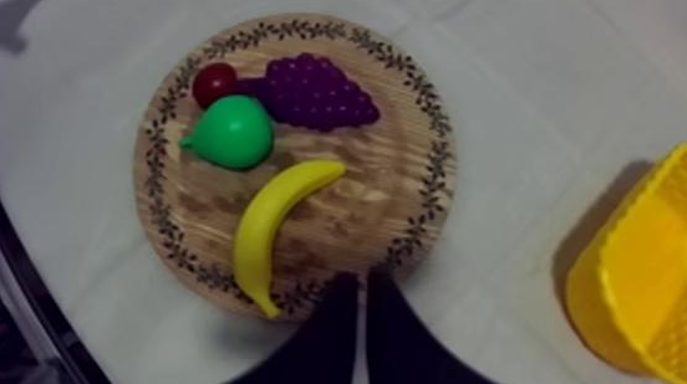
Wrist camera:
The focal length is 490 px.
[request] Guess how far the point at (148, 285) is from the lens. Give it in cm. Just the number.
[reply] 41.0
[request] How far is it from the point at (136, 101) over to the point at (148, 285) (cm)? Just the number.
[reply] 18.5
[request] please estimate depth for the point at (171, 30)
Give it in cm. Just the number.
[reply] 47.8
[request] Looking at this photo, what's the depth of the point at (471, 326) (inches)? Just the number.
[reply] 16.4
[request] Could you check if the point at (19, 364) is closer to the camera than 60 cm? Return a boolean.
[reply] True
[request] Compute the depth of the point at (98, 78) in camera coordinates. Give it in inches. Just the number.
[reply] 18.1
